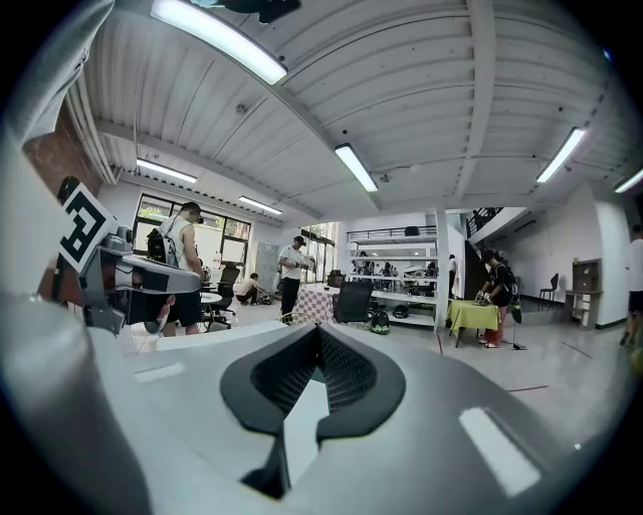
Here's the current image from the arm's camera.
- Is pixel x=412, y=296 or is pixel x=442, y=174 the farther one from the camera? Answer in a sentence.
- Pixel x=412, y=296 is more distant.
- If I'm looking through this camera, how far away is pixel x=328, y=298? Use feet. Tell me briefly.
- Looks like 7.0 feet.
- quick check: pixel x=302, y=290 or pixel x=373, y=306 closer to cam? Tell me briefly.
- Closer: pixel x=302, y=290
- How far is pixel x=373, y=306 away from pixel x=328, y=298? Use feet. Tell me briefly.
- ~5.0 feet
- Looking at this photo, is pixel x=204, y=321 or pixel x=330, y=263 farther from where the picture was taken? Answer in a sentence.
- That's pixel x=330, y=263.
